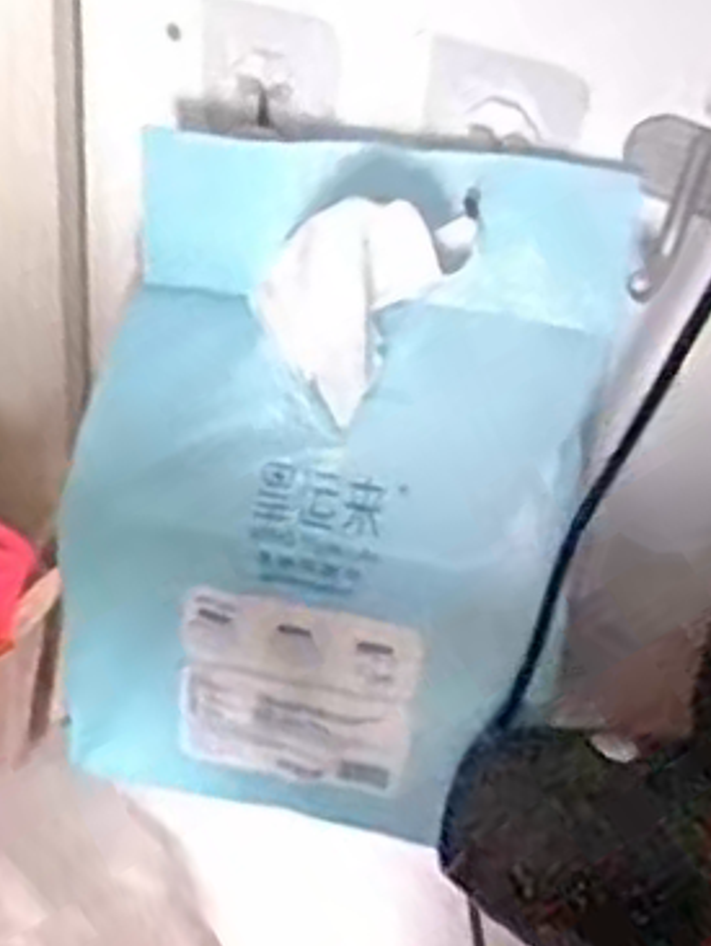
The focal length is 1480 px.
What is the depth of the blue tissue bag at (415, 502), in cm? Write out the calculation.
Edge pixels: (411, 142), (263, 807)
Actual size ≈ 24.5 cm
Apparent size = √((411 - 263)² + (807 - 142)²) = 681 px
Depth = focal length · actual size / apparent size = 1480 · 24.5 / 681 = 53.2 cm
